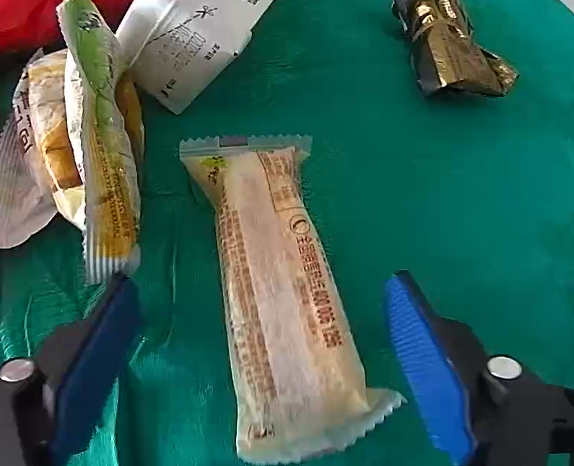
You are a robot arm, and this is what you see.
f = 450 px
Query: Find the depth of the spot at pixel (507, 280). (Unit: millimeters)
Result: Looks like 147 mm.
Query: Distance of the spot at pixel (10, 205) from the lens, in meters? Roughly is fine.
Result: I'd estimate 0.12 m.
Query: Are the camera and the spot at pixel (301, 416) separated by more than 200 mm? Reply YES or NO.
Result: NO.
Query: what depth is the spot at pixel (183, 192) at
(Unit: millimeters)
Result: The camera is 149 mm from the spot at pixel (183, 192).
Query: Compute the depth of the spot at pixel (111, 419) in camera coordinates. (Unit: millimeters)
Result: 109 mm.
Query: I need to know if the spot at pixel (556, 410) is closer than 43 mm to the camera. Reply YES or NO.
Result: NO.
